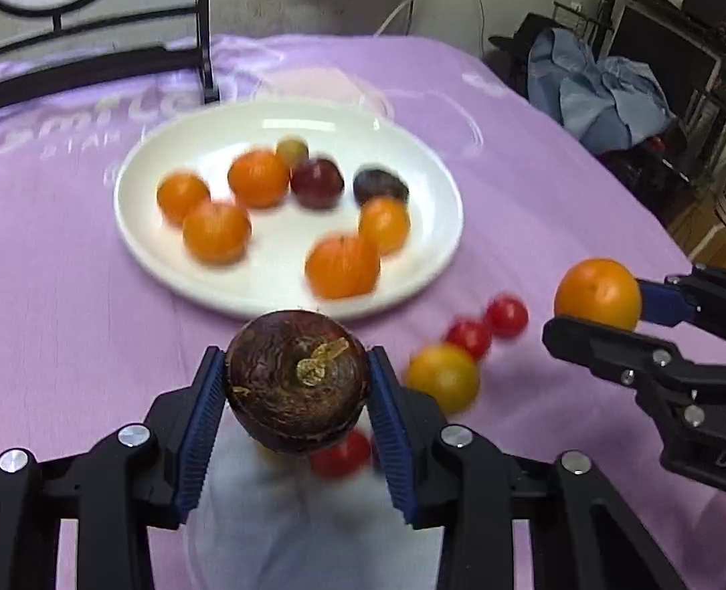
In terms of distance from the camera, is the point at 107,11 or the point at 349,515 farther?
the point at 107,11

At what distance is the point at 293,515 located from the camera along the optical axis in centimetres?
17.6

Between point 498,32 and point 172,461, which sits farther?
point 498,32

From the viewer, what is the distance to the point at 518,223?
34.4cm

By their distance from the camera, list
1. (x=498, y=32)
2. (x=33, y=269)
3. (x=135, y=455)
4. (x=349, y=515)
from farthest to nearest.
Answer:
(x=498, y=32) > (x=33, y=269) > (x=349, y=515) > (x=135, y=455)

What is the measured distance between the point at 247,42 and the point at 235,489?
1.873 feet

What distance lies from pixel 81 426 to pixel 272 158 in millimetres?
215

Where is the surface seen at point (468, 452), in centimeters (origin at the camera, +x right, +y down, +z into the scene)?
(2.2, 3.2, 7.7)

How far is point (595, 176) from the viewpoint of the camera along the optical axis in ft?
1.438

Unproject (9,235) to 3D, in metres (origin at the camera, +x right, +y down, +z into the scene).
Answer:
(-0.273, -0.041, 0.231)

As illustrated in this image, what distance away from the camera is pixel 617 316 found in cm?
13.6

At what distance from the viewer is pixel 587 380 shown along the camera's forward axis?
25.4 centimetres

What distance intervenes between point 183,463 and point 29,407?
18.1 centimetres

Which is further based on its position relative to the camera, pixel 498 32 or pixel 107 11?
pixel 498 32

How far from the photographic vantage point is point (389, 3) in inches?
38.27

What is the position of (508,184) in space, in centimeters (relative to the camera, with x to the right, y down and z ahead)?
(14.6, -10.4, 37.6)

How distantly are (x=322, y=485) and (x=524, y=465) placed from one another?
13.3cm

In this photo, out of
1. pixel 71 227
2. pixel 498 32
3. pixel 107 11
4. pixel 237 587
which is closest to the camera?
pixel 237 587

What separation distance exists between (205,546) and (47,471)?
124 mm

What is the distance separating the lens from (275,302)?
0.243 m

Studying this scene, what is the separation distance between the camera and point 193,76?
0.430 m

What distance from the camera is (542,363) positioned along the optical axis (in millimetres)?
259
